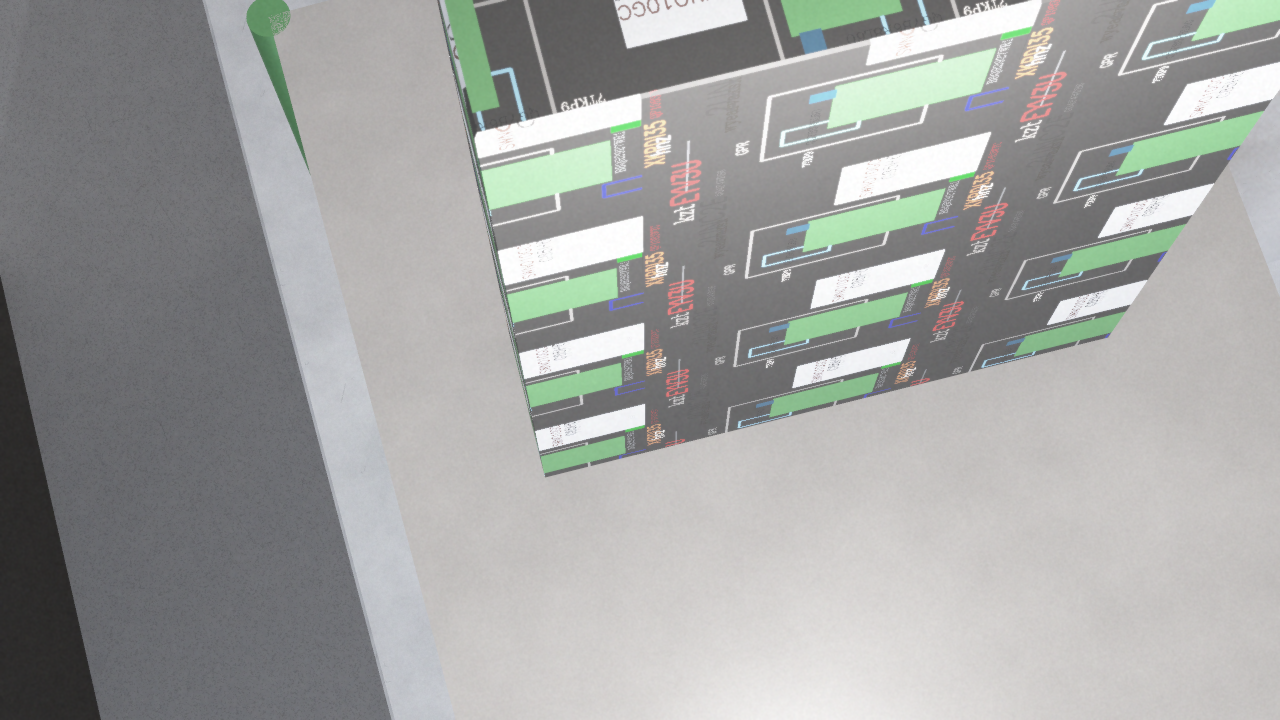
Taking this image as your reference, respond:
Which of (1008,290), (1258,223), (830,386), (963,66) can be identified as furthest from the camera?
(1258,223)

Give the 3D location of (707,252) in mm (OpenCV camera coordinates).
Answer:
(17, -27, 560)

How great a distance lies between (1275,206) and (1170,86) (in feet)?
2.462

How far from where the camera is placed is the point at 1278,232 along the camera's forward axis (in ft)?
4.263

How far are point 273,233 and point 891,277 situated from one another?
0.808m

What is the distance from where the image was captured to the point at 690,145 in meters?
0.486

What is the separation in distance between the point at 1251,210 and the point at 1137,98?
740mm

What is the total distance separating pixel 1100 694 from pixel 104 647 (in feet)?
4.942

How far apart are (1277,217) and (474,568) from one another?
69.2cm

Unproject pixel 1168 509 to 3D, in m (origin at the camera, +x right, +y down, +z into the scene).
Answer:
(0.177, 0.050, 0.742)

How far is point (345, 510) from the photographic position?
1323 millimetres

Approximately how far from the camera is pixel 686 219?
53.2 cm

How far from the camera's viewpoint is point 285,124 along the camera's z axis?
4.567 ft

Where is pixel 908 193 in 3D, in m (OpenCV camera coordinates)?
(0.067, -0.042, 0.556)

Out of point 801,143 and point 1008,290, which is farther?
point 1008,290

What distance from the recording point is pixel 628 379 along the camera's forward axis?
655 millimetres

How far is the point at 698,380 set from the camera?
0.676 meters

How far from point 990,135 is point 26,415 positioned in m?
1.719

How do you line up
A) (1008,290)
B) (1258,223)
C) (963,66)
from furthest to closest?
(1258,223) > (1008,290) > (963,66)

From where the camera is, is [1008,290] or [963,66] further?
[1008,290]

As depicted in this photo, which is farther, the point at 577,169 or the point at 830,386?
the point at 830,386

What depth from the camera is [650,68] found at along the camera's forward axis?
455mm

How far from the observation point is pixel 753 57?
0.455 metres
